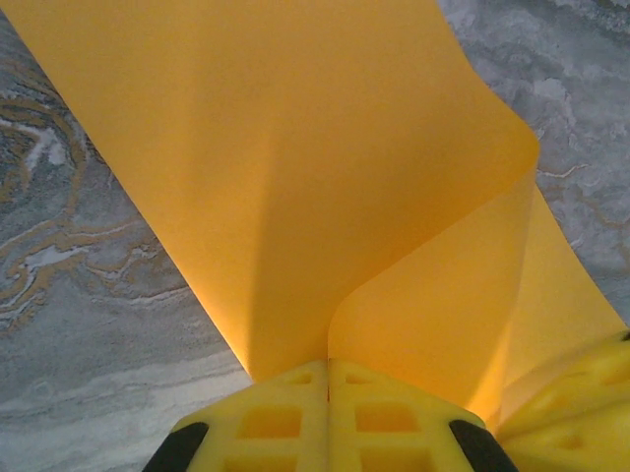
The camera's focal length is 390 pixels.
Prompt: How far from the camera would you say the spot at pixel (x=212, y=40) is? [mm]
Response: ~86 mm

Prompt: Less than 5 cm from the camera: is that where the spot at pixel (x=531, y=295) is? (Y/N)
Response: N

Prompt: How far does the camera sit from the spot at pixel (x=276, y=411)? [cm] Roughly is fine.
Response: ~7 cm

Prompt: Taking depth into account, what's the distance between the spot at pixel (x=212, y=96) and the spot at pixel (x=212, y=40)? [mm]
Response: ~13 mm

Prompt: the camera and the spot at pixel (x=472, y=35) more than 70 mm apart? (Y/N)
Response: Y

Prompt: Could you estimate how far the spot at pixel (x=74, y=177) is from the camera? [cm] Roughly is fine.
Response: ~8 cm

